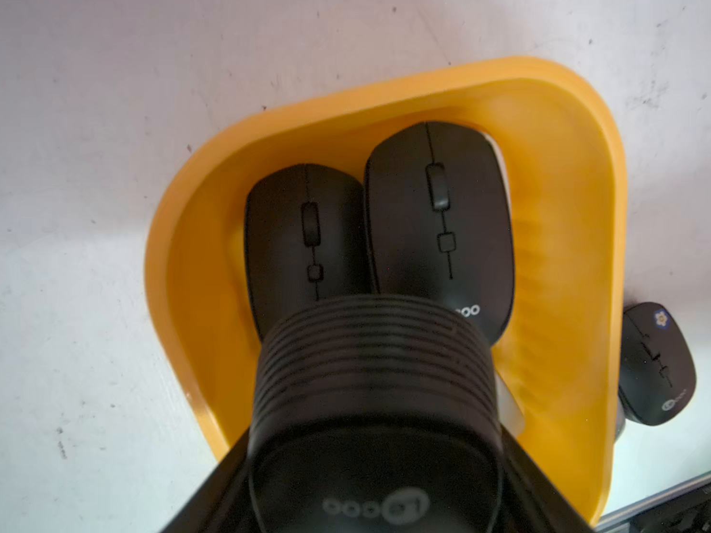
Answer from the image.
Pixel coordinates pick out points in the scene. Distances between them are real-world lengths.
The spot at column 359, row 280 lies at a distance from the spot at column 659, row 445 of about 33.6 cm.
Of the two, the spot at column 659, row 445 and the spot at column 160, row 482, the one nearest the camera is the spot at column 160, row 482.
In this image, the depth of the spot at column 303, row 179 is roughly 13.3 cm.
By my estimate, the spot at column 359, row 280 is 13.9 cm from the camera.
